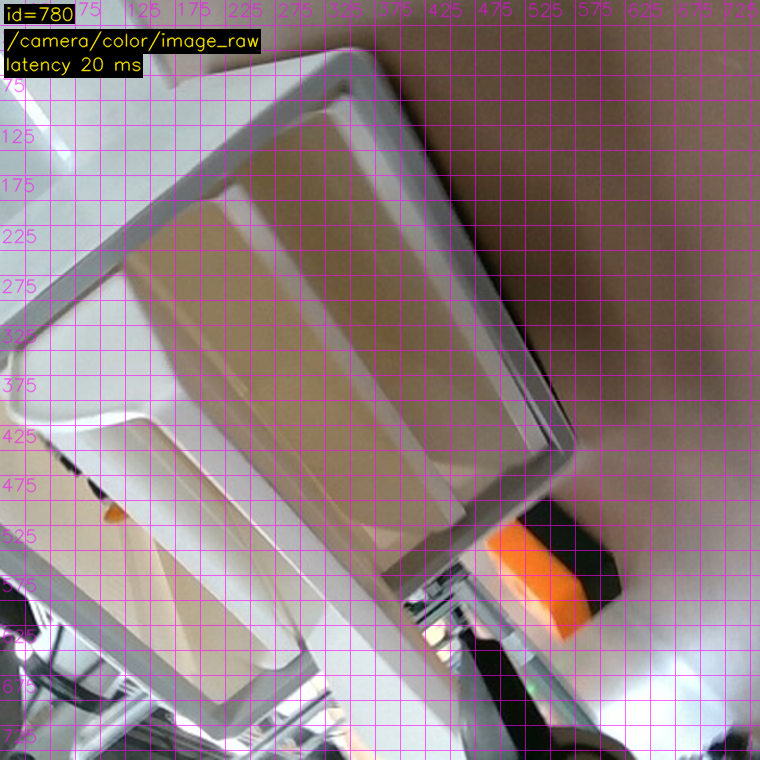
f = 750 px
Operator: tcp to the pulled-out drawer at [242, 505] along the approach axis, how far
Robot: ~0.085m
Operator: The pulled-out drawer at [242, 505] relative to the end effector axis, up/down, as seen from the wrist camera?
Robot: 0.018m up
